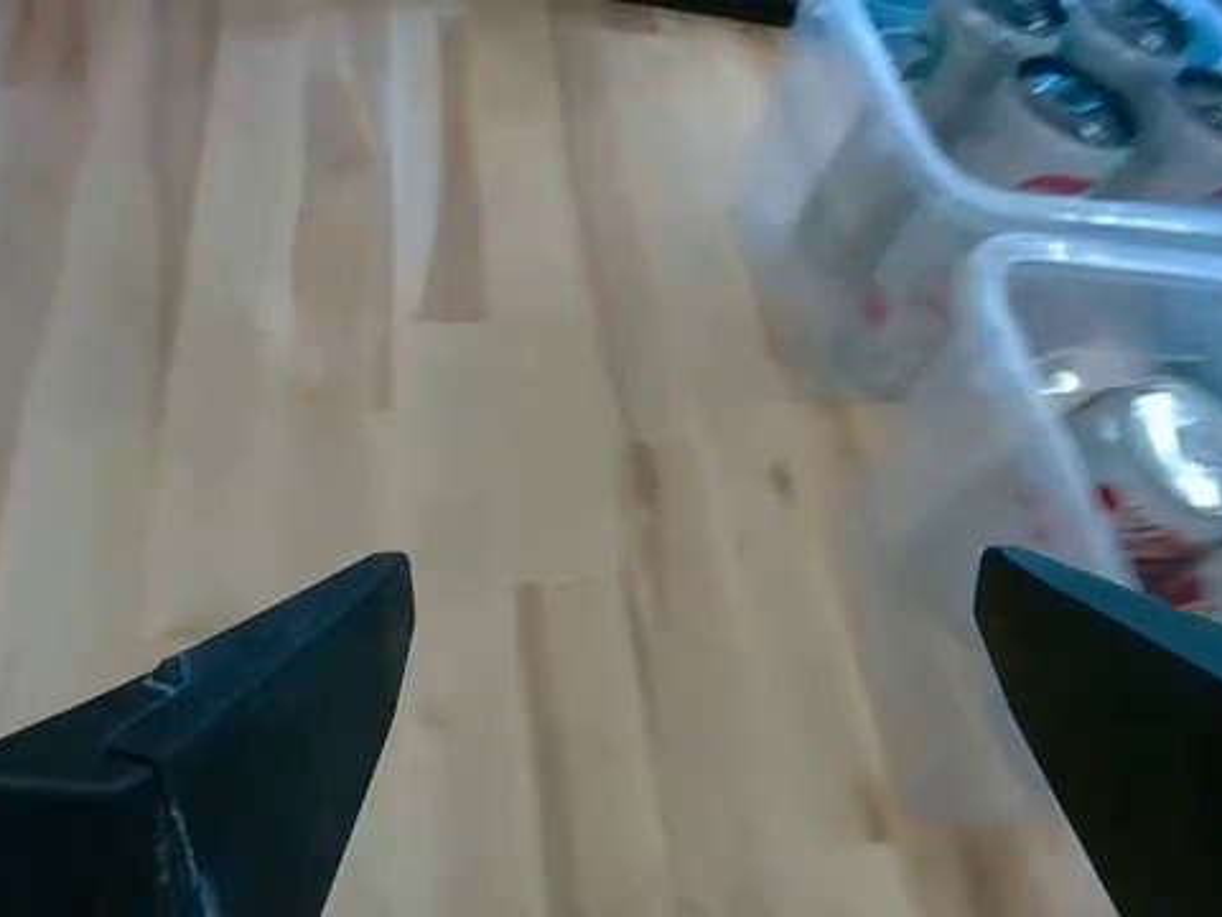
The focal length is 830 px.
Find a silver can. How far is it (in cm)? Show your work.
Location: (1045, 143)
Edges: (991, 96), (1106, 177)
Apparent span = √((1106 - 991)² + (177 - 96)²) = 141 px
Actual span ≈ 5.3 cm
Distance from the camera = focal length · actual span / apparent span = 830 · 5.3 / 141 = 31.2 cm
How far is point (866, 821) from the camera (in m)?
0.312
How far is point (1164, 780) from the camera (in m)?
0.081
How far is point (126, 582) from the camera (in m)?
0.286
